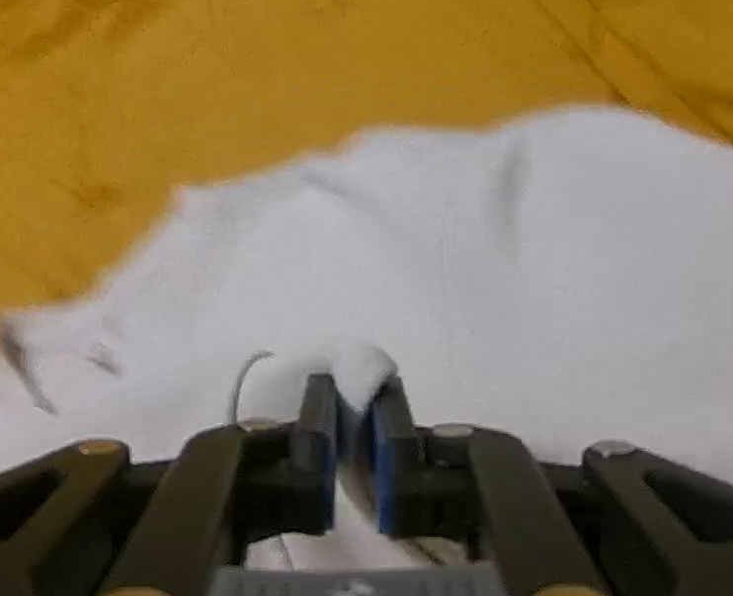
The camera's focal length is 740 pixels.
Q1. What's the z-distance of the point at (x=607, y=125) from the camera?
A1. 21.4 centimetres or so.

Q2. When you look at this photo, can you tell me which of the two, the point at (x=327, y=127) or the point at (x=0, y=26), is positioned farther away from the camera that took it?
A2. I'd go with the point at (x=0, y=26).

Q3. how far behind the point at (x=605, y=17), depth-wise, is the point at (x=262, y=187)?
A3. That's about 6.3 centimetres.

Q4. Depth to the point at (x=166, y=314), please.
A4. 32.9 centimetres, roughly.

